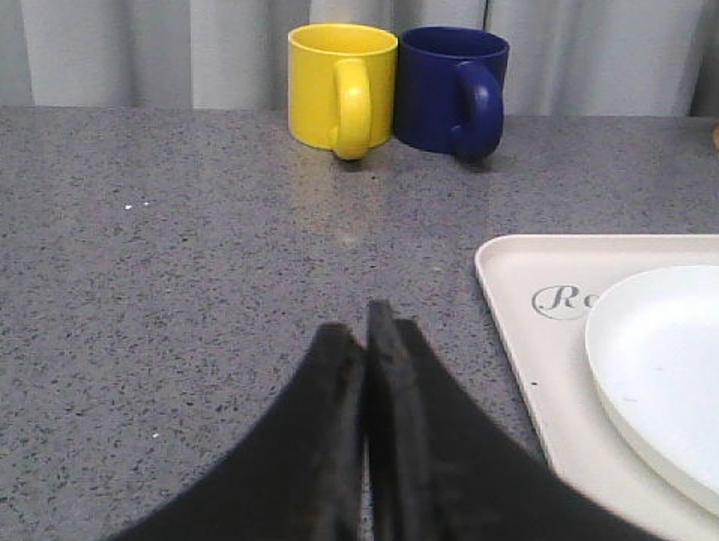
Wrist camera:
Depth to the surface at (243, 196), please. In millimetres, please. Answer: 515 millimetres
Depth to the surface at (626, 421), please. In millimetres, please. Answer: 322 millimetres
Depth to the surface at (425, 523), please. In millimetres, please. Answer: 75 millimetres
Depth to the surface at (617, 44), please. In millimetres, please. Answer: 637 millimetres
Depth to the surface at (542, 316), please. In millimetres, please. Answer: 407 millimetres
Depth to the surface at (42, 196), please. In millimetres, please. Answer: 504 millimetres
